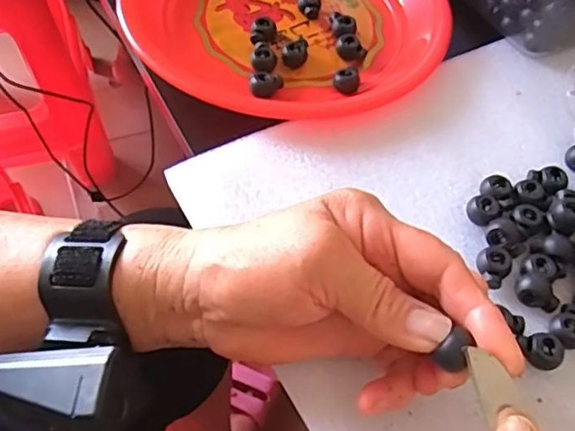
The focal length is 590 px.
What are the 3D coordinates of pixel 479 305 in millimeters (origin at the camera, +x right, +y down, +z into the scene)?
(76, 35, 233)

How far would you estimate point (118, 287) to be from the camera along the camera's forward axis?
26.5 cm

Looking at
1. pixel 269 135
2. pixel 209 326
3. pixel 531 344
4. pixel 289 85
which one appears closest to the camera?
pixel 209 326

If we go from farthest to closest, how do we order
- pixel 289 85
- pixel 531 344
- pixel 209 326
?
pixel 289 85
pixel 531 344
pixel 209 326

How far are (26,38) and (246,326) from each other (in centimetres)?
90.2

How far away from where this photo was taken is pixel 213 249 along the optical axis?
0.836ft

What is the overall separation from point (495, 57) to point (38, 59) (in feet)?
2.821

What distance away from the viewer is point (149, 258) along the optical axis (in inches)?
10.42

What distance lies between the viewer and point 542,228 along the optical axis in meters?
0.326

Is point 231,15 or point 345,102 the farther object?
point 231,15

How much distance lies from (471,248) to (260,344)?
135mm

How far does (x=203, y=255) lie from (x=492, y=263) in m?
0.154

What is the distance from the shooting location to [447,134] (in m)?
0.373

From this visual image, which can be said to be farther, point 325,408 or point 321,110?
point 321,110

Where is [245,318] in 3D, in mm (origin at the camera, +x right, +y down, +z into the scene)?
(-17, 43, 246)

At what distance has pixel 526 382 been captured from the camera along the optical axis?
28.8cm

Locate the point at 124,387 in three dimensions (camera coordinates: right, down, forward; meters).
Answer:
(-0.068, 0.072, 0.251)

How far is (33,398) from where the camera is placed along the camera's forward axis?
25.2 cm

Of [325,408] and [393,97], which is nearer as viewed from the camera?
[325,408]

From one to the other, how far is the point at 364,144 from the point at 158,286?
0.161m

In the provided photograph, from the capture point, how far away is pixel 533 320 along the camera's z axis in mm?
300

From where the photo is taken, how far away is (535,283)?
0.990 ft

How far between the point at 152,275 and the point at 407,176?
0.167 meters
